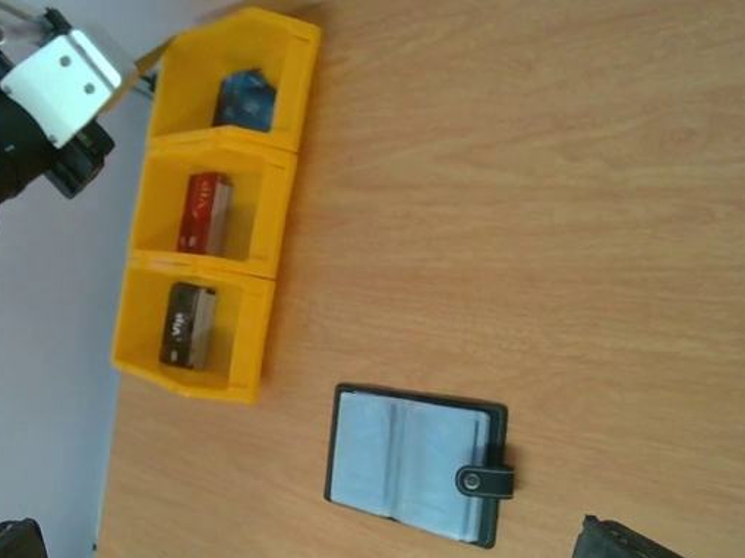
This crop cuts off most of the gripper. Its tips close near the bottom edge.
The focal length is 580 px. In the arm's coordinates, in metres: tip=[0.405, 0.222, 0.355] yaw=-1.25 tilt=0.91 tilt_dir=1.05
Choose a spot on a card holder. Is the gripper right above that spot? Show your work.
Card holder: pixel (414, 457)
Going straight down, the gripper lands at: (671, 477)
Gap right in the image ≈ -0.172 m
Gap up in the image ≈ 0.011 m
Image right, in the arm's axes = (cos(yaw), sin(yaw)) = (cos(-1.25), sin(-1.25)) = (0.315, -0.949)
Image up, in the arm's axes = (-sin(yaw), cos(yaw)) = (0.949, 0.315)
Move = gap right · image right + gap up · image up = -0.172 · (0.315, -0.949) + 0.011 · (0.949, 0.315) = (-0.044, 0.167) m
Goal = tip + move = (0.405, 0.222) + (-0.044, 0.167) = (0.361, 0.389) m
Length of the move = √((-0.044)² + 0.167²) = 0.173 m
Lined up (within 0.02 m)? 0.173 ≥ 0.02, so no
